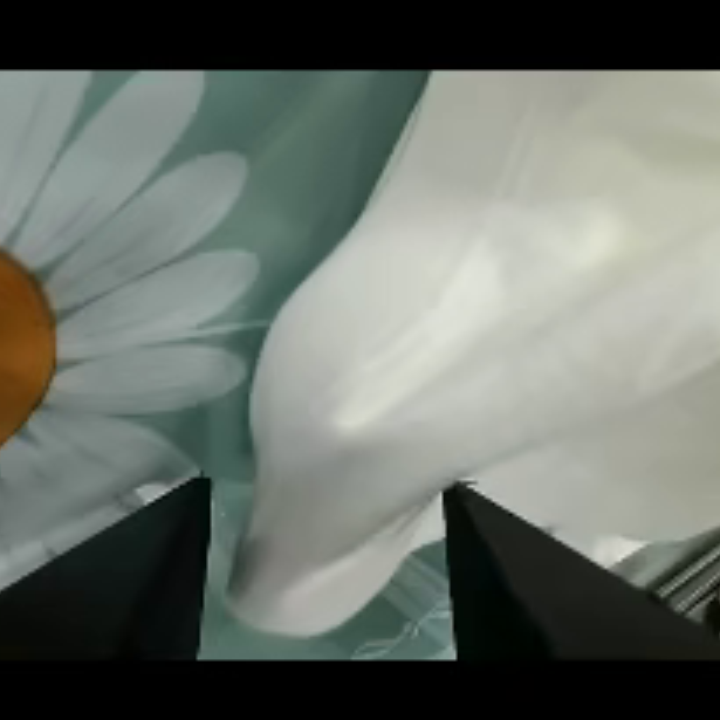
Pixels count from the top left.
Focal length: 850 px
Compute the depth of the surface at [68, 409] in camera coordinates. 15.4cm
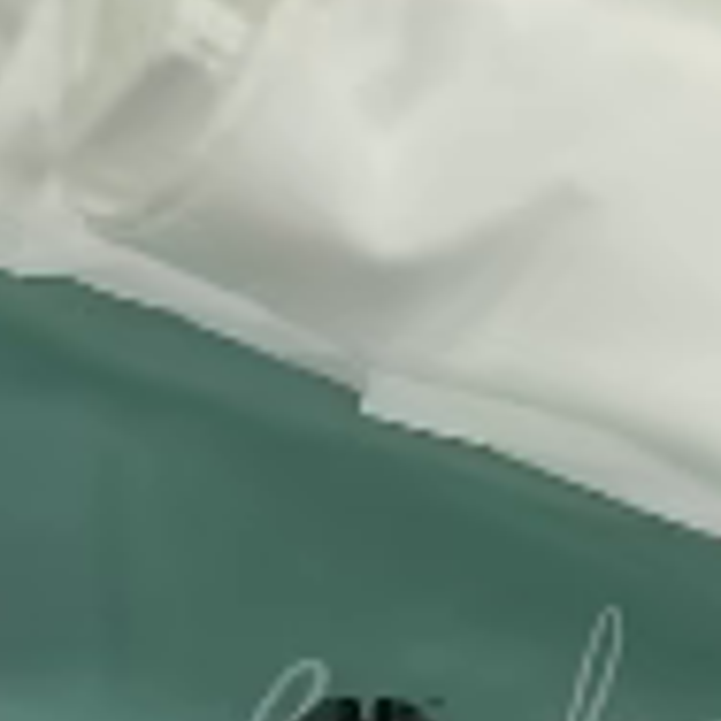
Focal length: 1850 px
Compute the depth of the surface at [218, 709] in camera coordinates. 31.6cm
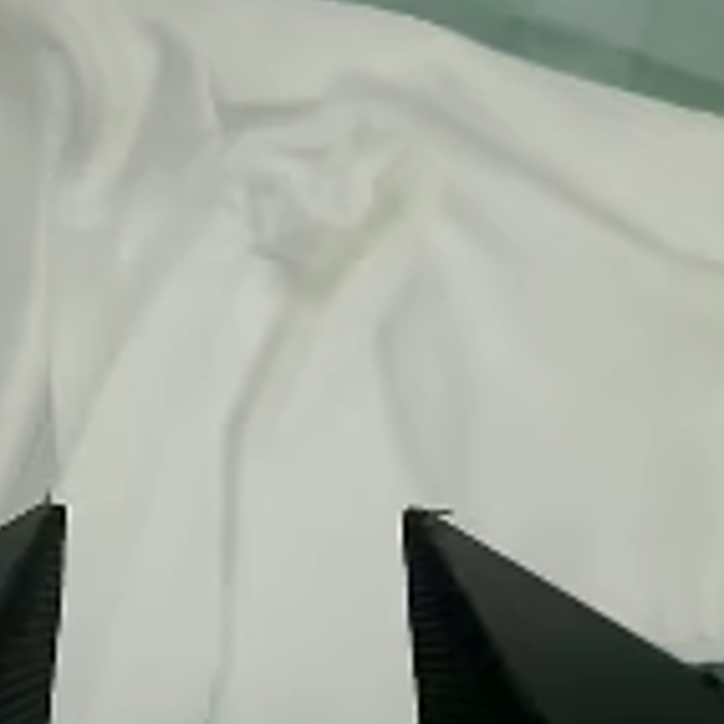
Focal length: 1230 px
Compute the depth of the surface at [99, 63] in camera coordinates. 25.1cm
